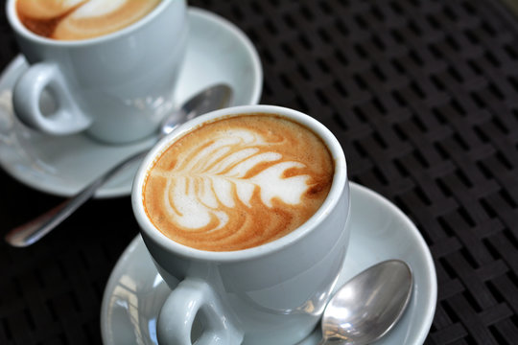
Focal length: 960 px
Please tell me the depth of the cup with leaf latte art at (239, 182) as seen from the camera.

It's roughly 386 millimeters from the lens.

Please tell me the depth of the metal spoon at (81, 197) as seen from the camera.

It's roughly 470 millimeters from the lens.

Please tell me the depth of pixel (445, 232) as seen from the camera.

It's roughly 448 millimeters from the lens.

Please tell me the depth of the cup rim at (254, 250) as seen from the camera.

It's roughly 355 millimeters from the lens.

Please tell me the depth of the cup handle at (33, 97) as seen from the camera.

It's roughly 465 millimeters from the lens.

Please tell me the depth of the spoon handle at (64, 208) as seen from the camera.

It's roughly 467 millimeters from the lens.

